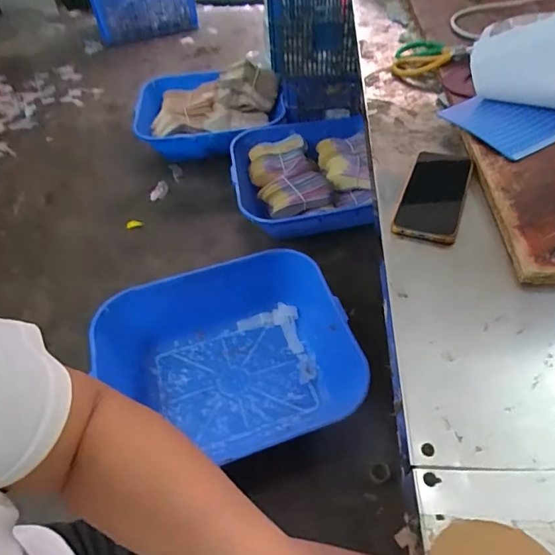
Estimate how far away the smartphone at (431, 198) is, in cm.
58.0
